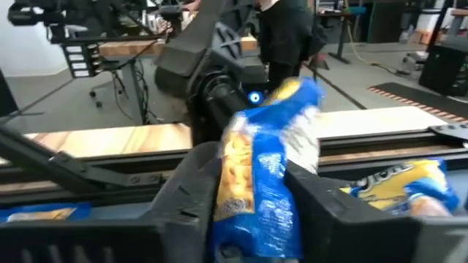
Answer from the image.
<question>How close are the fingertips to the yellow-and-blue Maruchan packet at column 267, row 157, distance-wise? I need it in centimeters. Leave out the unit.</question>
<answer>2.2</answer>
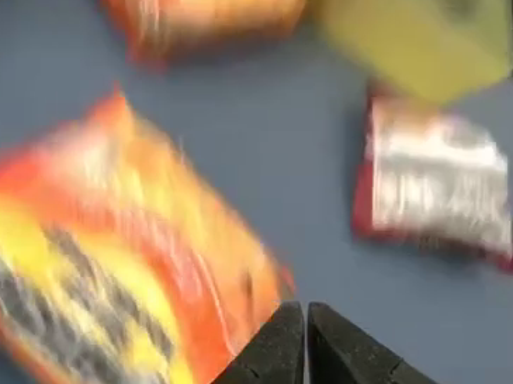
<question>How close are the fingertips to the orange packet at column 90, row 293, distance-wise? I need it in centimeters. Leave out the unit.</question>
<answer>9.1</answer>
